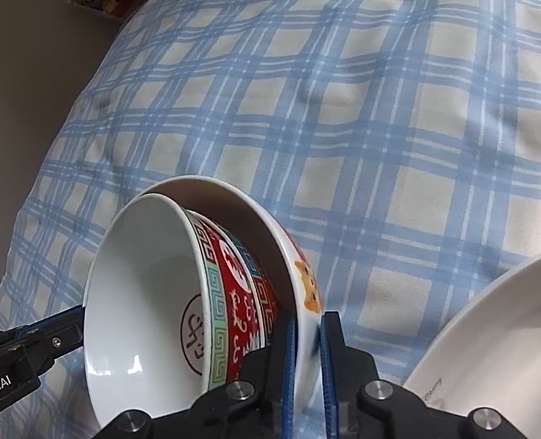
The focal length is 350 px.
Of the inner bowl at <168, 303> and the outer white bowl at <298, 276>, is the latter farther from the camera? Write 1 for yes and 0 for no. 0
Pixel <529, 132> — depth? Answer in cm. Around 14.0 cm
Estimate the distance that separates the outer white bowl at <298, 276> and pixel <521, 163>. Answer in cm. Around 12.5 cm
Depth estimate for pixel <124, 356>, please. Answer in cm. Around 16.6 cm
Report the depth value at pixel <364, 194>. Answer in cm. Around 16.6 cm
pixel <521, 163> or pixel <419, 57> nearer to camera Pixel <521, 163>
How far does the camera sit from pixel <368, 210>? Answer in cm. Around 16.3 cm
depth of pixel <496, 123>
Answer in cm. Around 14.8 cm
